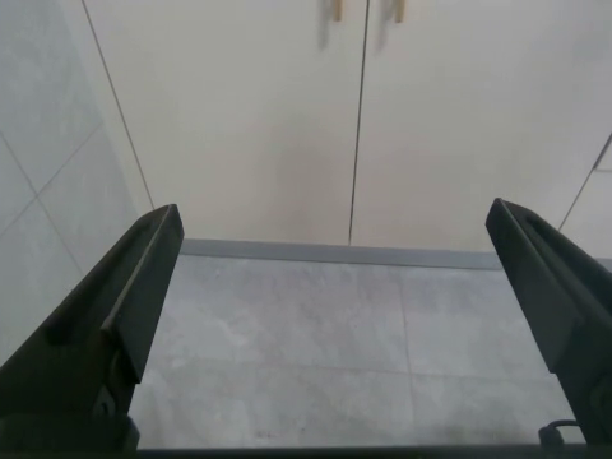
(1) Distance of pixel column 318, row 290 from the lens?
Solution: 0.983 m.
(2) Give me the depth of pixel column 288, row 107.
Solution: 0.705 m.
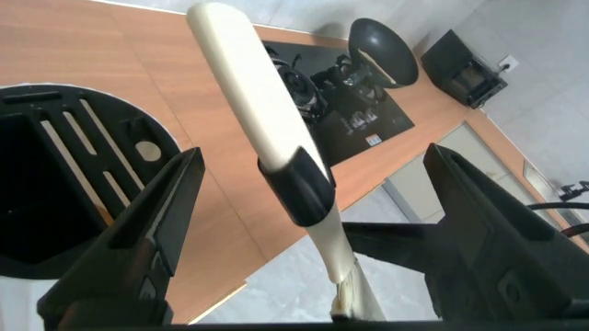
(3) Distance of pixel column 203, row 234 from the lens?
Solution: 0.402 m.
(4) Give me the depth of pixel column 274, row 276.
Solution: 1.419 m.
